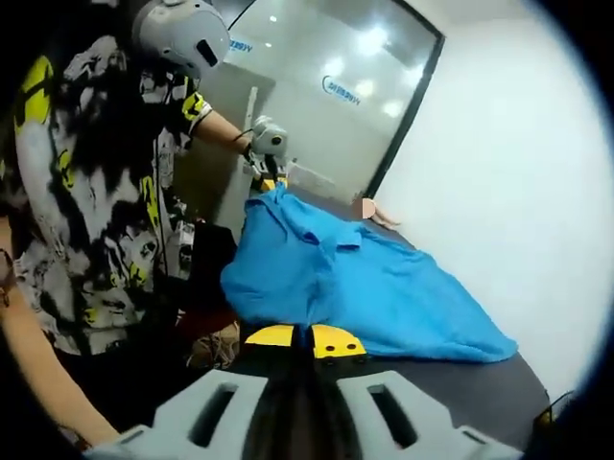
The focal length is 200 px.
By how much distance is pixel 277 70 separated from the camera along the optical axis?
77.3 centimetres

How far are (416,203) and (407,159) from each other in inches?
11.75

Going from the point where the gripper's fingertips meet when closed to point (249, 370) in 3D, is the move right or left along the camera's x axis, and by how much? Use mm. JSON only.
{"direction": "left", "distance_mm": 32}

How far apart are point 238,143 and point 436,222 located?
78.0 cm

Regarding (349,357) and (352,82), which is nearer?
(349,357)

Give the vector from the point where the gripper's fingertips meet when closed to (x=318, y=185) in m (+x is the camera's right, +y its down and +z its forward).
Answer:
(0.032, -0.211, 0.572)

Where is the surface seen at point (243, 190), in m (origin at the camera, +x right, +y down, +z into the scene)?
(-0.345, -0.218, 1.069)

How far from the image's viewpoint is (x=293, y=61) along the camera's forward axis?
761 millimetres

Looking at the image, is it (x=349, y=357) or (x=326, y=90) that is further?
(x=326, y=90)

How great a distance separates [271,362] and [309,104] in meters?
1.076

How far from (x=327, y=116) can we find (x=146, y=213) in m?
0.974

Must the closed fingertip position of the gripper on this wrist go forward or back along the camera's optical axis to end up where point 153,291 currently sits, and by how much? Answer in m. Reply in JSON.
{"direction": "forward", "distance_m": 0.107}

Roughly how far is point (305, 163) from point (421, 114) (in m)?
0.775

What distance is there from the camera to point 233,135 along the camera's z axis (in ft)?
1.536

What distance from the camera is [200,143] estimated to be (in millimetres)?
873

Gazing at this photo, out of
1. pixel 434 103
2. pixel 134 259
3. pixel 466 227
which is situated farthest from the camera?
pixel 434 103

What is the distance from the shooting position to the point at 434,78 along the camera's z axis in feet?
2.715

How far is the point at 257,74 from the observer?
30.09 inches

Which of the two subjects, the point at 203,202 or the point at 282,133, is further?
the point at 203,202

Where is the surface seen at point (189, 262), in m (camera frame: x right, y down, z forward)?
(-0.241, 0.067, 0.367)

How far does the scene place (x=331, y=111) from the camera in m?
0.929

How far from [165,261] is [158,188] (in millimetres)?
126

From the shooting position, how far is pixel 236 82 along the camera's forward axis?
0.763m

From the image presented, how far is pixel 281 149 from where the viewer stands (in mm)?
430

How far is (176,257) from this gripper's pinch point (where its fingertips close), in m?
0.333

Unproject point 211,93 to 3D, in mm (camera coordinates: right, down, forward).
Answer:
(-467, -678, 758)

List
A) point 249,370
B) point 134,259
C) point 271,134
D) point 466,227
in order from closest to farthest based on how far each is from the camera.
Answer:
point 249,370
point 134,259
point 271,134
point 466,227
